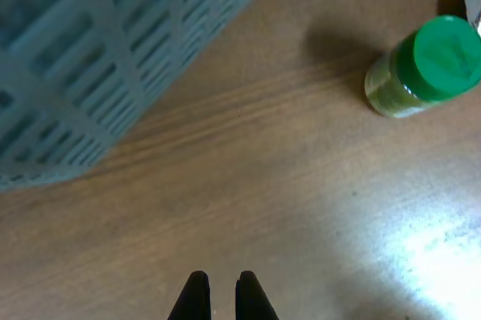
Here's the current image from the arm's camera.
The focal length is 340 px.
estimated width of the container @ column 433, row 68 ... 6.0 cm
the container @ column 433, row 68 depth from viewpoint ... 26.5 cm
